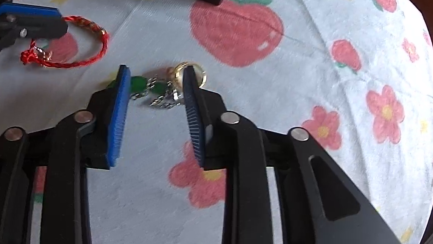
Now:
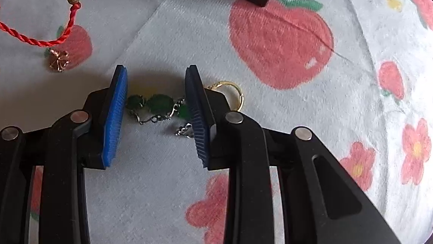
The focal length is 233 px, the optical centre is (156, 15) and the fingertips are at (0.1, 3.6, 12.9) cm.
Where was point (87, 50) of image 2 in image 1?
[73, 50]
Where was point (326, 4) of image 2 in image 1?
out of view
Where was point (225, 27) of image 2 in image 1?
[186, 23]
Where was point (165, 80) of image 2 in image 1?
[139, 66]
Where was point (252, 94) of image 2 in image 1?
[213, 72]
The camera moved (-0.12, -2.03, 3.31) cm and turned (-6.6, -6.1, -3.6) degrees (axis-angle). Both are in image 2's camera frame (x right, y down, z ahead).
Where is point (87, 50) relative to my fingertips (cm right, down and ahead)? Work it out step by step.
Match in image 1: (73, 50)
Lens distortion: small
Without the rotation = (73, 50) rotated by (6.6, 6.1, 3.6) degrees = (100, 18)
Shift in y = 18 - 50 = -32 px
Pixels from centre = 18 - 15 = 3 px
Depth = (focal length × move down - pixels from centre × move ahead) / shift = (233 × (-2.03) - 3 × 3.31) / (-32) = (-472.99 - 9.93) / (-32) = -482.92 / (-32) = 15.1 cm
Right of the camera = (x - centre x) × depth / focal length = (87 - 156) × 15.1 / 233 = -4.5 cm
Down from the camera = (y - centre y) × depth / focal length = (50 - 15) × 15.1 / 233 = 2.3 cm
Offset = (right, down, depth) - fingertips = (-4.5, 2.3, 15.1) - (0.1, 3.6, 12.9) = (-4.6, -1.3, 2.2) cm
Between the fingers? no
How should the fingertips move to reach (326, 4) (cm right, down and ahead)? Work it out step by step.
Match in image 1: out of view, so can't triangulate
Estimated depth ≈ 14.6 cm
Right of the camera ≈ 13.2 cm
Down from the camera ≈ -0.8 cm
Offset = (right, down, depth) - fingertips = (13.2, -0.8, 14.6) - (0.1, 3.6, 12.9) = (13.1, -4.4, 1.7) cm
Between the fingers? no
